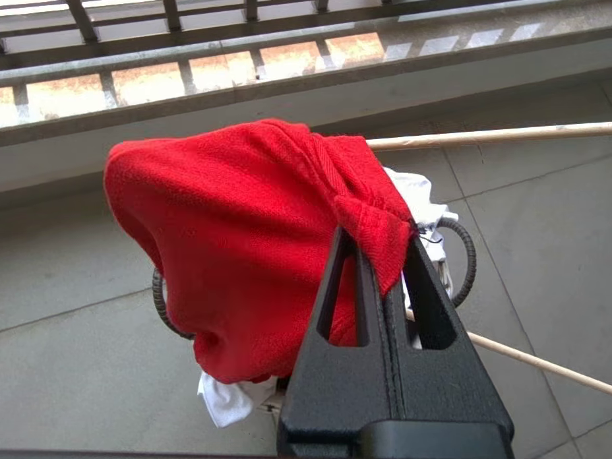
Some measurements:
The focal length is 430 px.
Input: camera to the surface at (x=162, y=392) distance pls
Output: 850 millimetres
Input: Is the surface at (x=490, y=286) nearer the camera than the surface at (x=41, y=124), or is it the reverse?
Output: the surface at (x=41, y=124)
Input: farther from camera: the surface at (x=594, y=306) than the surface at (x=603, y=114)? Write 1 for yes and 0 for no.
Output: 0
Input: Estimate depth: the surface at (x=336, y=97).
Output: 886 millimetres
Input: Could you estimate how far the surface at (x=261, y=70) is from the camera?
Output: 781 millimetres
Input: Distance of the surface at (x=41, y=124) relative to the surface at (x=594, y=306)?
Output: 1220 millimetres
